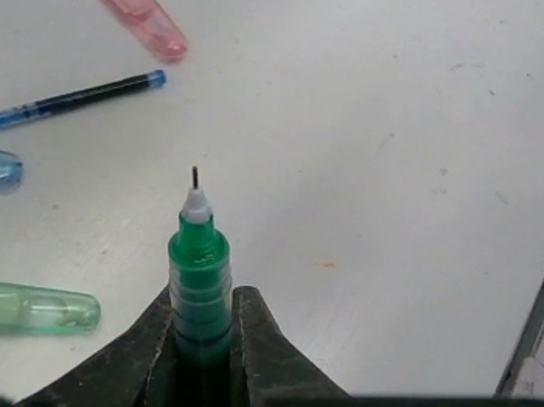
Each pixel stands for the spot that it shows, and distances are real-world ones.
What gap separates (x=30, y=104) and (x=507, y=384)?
13.99 inches

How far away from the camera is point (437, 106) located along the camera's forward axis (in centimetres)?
48.7

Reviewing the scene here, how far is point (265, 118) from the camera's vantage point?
423 mm

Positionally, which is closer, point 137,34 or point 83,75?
point 83,75

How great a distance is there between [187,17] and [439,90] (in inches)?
8.10

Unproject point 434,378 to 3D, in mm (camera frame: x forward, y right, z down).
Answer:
(394, 104, 113)

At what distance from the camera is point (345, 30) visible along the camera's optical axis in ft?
1.583

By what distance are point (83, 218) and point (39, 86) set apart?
90 millimetres

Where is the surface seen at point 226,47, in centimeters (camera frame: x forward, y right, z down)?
(43.3, -3.3, -11.0)

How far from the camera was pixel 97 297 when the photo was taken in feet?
1.096

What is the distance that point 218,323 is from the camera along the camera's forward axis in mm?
100

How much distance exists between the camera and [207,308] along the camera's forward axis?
96 millimetres

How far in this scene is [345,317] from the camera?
0.387 meters

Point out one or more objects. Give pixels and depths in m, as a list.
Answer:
- thin green pen [201, 260]: 0.090 m

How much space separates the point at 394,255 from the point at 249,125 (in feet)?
0.433

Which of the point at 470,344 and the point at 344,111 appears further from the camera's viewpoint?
the point at 344,111

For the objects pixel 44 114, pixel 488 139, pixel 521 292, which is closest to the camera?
pixel 44 114

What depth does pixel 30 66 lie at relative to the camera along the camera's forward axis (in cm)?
37.2
